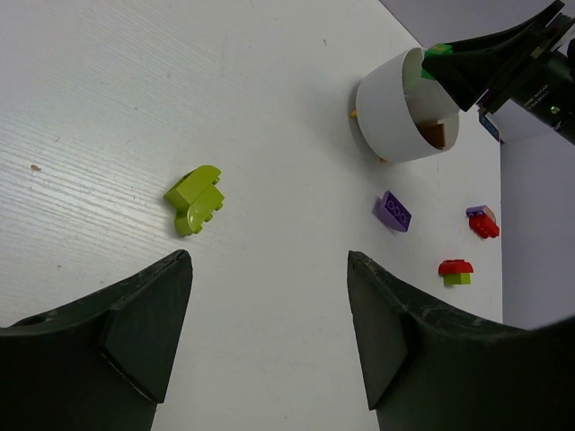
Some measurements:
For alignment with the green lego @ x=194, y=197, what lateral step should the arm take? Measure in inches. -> Left 2.9 inches
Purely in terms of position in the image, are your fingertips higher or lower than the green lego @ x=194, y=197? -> Lower
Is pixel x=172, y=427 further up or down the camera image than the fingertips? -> Down
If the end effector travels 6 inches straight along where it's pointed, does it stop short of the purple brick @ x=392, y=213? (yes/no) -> Yes
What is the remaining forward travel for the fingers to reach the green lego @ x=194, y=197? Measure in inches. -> 5.3 inches
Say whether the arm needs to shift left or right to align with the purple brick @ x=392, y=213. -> Right
